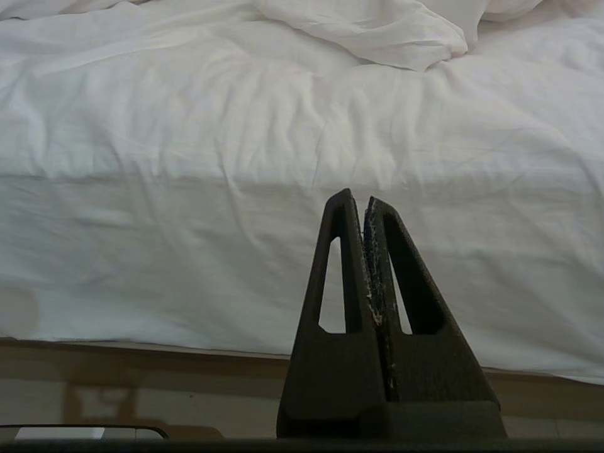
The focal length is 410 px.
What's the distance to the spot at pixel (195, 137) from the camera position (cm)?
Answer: 34.5 centimetres
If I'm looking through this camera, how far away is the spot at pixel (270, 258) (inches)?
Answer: 14.3 inches
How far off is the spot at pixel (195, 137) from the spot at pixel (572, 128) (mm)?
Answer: 300 millimetres
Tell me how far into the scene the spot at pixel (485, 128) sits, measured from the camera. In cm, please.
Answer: 30.3 centimetres
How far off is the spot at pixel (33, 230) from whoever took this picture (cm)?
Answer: 40.4 centimetres
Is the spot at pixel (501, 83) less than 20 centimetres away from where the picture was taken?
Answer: no
